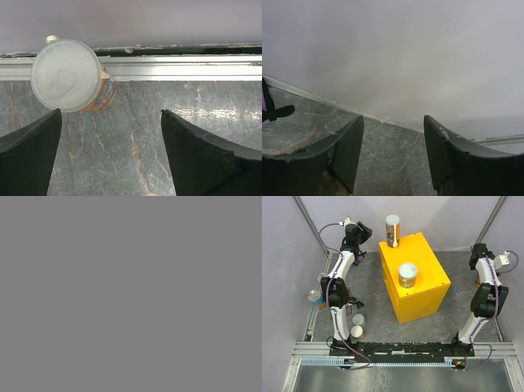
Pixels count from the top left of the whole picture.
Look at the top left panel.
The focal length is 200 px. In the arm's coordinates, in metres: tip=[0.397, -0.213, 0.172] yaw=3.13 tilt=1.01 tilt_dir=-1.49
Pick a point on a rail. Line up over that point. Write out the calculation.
Rail: at (178, 66)
Where the gripper would land: (125, 117)
Offset right in the picture ≈ 0.091 m
Offset up in the picture ≈ 0.089 m
Picture right, in the arm's axes = (cos(yaw), sin(yaw)) = (cos(3.13), sin(3.13)) = (-1.000, 0.012)
Picture up, in the arm's axes = (-sin(yaw), cos(yaw)) = (-0.012, -1.000)
Move = offset right × picture right + offset up × picture up = 0.091 × (-1.000, 0.012) + 0.089 × (-0.012, -1.000) = (-0.092, -0.088) m
Goal = tip + move = (0.397, -0.213) + (-0.092, -0.088) = (0.305, -0.301) m
Distance to move = √((-0.092)² + (-0.088)²) = 0.127 m
Lined up to begin with (within 0.02 m)? 0.127 ≥ 0.02, so no
